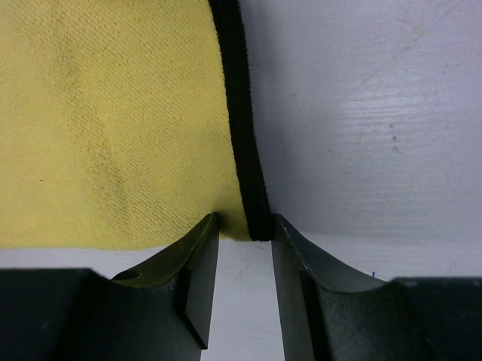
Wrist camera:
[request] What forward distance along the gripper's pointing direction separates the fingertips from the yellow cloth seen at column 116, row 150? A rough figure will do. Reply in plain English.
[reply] About 2 cm, forward only.
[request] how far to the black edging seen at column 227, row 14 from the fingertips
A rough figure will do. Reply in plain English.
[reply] approx 9 cm
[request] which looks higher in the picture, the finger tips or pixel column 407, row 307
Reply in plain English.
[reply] The finger tips are higher in the picture.
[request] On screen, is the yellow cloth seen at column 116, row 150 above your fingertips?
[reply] Yes.
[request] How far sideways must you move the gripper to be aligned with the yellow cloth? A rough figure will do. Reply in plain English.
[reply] Should be 6 cm to the left.
